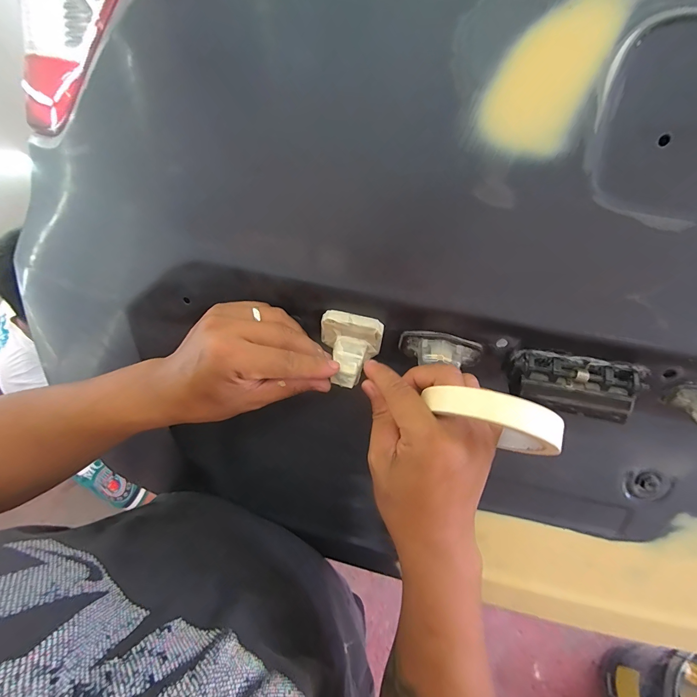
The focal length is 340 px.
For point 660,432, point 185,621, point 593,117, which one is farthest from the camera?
point 660,432

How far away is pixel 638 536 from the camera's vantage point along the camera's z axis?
1.090 feet

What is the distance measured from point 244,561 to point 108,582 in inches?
4.06

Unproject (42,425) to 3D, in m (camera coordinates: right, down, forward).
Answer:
(-0.247, 0.062, 0.276)

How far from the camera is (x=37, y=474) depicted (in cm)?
29.3

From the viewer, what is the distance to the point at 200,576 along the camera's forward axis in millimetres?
267

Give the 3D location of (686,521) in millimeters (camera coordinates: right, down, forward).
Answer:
(320, 164, 324)

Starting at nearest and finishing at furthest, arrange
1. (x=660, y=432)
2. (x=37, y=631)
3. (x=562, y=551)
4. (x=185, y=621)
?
1. (x=37, y=631)
2. (x=185, y=621)
3. (x=660, y=432)
4. (x=562, y=551)

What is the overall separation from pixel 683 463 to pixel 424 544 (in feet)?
0.891

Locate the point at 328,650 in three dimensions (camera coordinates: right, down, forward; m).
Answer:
(-0.018, 0.279, 0.316)

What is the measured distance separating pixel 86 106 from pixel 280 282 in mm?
224

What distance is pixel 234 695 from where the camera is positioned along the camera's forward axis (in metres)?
0.190

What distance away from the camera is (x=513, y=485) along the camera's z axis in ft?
1.134

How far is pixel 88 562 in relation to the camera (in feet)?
0.761

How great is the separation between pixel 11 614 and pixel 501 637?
1.465 metres

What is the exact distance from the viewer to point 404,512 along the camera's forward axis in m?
0.236

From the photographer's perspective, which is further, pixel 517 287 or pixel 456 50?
pixel 517 287

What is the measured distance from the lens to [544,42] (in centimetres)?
19.8

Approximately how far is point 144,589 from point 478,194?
1.179 feet

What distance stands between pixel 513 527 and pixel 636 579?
0.432ft

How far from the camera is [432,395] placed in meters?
0.241

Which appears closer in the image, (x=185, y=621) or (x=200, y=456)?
(x=185, y=621)

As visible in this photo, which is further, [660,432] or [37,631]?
[660,432]
